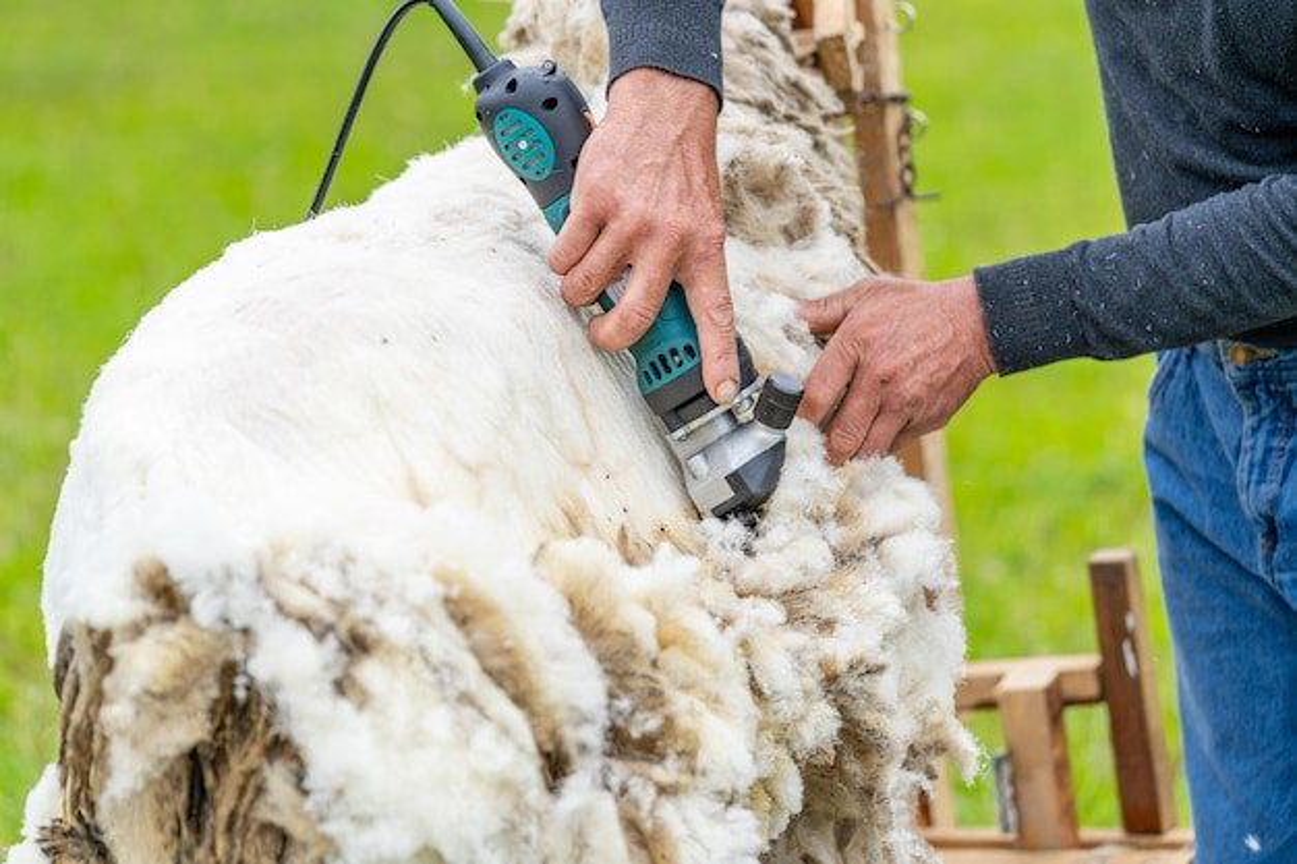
From the lens, the ribbed cuff located at x=1028, y=313 is about 1.46 m away.
The estimated distance from the wooden plank located at x=1132, y=693 to pixel x=1235, y=583 is 0.45 m.
The picture puts the wooden plank located at x=1132, y=693 at a depth of 2.09 m.
The distance between the camera and pixel x=340, y=384 comes out to 1.23 m.
The range from the camera to pixel x=318, y=514 is 1.16 m.
In this image, the depth of pixel x=278, y=421 is roughly 1.21 m.
From the lens, pixel x=1235, y=583 is about 1.66 m away.
The ribbed cuff located at x=1028, y=313 lies at a distance from pixel x=318, y=514 of about 0.48 m.
